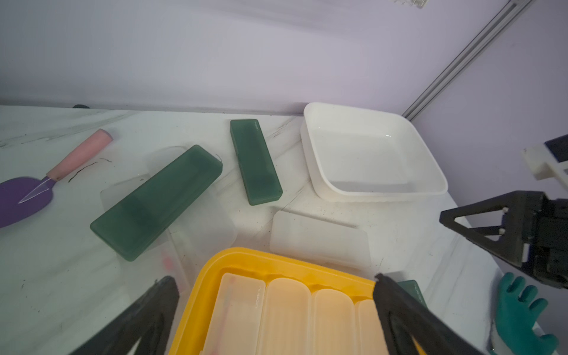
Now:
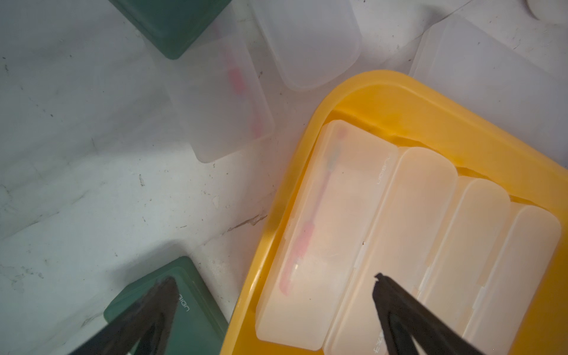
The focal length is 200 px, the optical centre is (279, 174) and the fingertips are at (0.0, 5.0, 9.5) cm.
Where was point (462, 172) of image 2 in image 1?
[312, 288]
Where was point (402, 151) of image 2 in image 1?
[268, 283]
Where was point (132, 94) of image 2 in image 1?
[100, 285]
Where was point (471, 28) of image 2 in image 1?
[289, 214]
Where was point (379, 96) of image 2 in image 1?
[239, 257]
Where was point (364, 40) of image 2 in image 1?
[240, 227]
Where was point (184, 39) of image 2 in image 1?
[139, 251]
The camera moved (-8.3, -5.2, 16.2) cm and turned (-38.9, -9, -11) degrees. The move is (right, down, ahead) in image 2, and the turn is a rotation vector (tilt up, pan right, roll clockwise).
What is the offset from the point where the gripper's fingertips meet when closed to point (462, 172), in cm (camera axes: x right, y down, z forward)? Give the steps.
Same point in image 1: (312, 288)
Lens distortion: small
With the camera's turn undone = (312, 288) rotated by (38.9, 9, 11) degrees = (332, 150)
Shift in x = 332 - 462 = -130 px
Pixels from centre = 332 - 279 = 53 px
Depth = (focal length · move right - pixels from centre · move ahead) / shift = (200 · (-8.3) - 53 · 16.2) / (-130) = (-1660 - 858.6) / (-130) = -2518.6 / (-130) = 19.4 cm
Right of the camera = (x - centre x) · depth / focal length = (462 - 279) · 19.4 / 200 = 17.8 cm
Down from the camera = (y - centre y) · depth / focal length = (172 - 174) · 19.4 / 200 = -0.2 cm
Offset = (right, down, depth) - fingertips = (17.8, -0.2, 19.4) - (0.0, 5.0, 9.5) = (17.8, -5.2, 9.9) cm
Would closing now pinch that exact spot? no
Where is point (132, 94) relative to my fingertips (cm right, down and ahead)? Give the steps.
Same point in image 1: (100, 285)
Lens distortion: small, but non-square pixels can throw off triangulation
Depth by eye ≈ 16.2 cm
Right of the camera ≈ -12.0 cm
Down from the camera ≈ -6.1 cm
Offset = (right, down, depth) - fingertips = (-12.0, -6.1, 16.2) - (0.0, 5.0, 9.5) = (-12.0, -11.1, 6.7) cm
Would closing now pinch that exact spot? no
